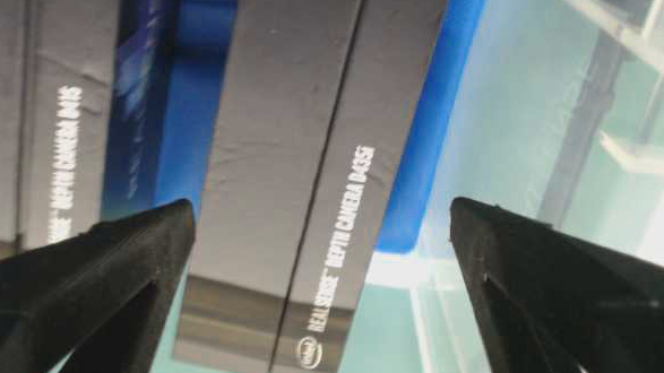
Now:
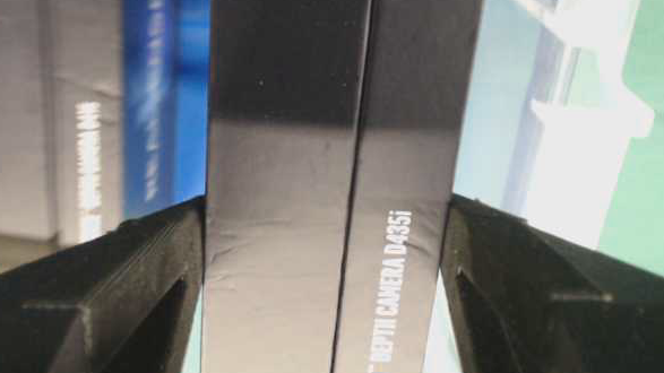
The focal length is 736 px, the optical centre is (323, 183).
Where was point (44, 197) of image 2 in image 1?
[13, 191]
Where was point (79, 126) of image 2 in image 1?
[60, 113]
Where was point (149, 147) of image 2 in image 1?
[136, 139]
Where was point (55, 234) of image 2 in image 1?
[19, 235]
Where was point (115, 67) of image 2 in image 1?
[109, 49]
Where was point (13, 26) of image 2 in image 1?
out of view
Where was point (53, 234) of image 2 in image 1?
[16, 234]
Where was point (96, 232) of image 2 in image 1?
[66, 233]
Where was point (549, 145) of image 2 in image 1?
[620, 187]
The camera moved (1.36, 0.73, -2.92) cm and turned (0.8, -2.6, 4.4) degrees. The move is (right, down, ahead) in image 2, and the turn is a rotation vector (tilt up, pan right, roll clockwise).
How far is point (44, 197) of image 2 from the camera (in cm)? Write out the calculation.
Match in image 1: (13, 191)
Lens distortion: small
With the camera's turn undone = (13, 191) rotated by (-0.8, 2.6, -4.4) degrees = (53, 223)
Shift in y = 223 - 197 = 26 px
Pixels from centre = 223 - 183 = 40 px
Depth = (focal length × move down - pixels from centre × move ahead) / shift = (736 × 0.73 - 40 × (-2.92)) / 26 = (537.28 - (-116.8)) / 26 = 654.08 / 26 = 25.2 cm
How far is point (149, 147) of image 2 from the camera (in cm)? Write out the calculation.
Match in image 1: (136, 139)
Lens distortion: small
With the camera's turn undone = (136, 139) rotated by (-0.8, 2.6, -4.4) degrees = (169, 163)
Shift in x = 169 - 149 = 20 px
Pixels from centre = 169 - 323 = -154 px
Depth = (focal length × move right - pixels from centre × move ahead) / shift = (736 × 1.36 - (-154) × (-2.92)) / 20 = (1000.96 - 449.68) / 20 = 551.28 / 20 = 27.6 cm
